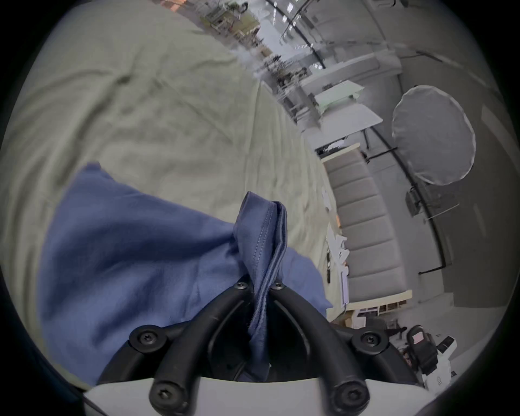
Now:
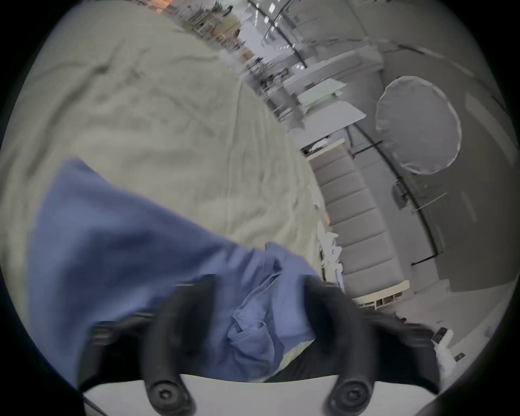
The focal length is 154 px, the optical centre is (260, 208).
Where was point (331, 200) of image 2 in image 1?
[344, 203]
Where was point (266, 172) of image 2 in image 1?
[279, 177]
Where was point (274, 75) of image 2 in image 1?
[292, 74]
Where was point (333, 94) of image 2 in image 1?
[351, 96]
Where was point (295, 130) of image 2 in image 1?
[312, 130]
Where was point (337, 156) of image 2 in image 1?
[351, 160]
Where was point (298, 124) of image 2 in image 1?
[314, 124]
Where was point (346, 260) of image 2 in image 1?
[352, 264]
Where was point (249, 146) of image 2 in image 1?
[264, 152]
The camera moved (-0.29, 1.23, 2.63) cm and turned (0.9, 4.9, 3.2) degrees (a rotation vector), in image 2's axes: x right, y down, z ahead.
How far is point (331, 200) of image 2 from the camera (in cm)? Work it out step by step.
Match in image 1: (344, 203)
Lens distortion: too large to triangulate
Depth: about 98.8 cm
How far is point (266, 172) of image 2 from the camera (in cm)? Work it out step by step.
Match in image 1: (279, 177)
Lens distortion: small
Corrected for the turn = (279, 177) rotated by (-0.9, -4.9, -3.2) degrees = (264, 179)
Shift in y = 179 - 172 = 7 px, too small to triangulate
Depth: about 36.7 cm
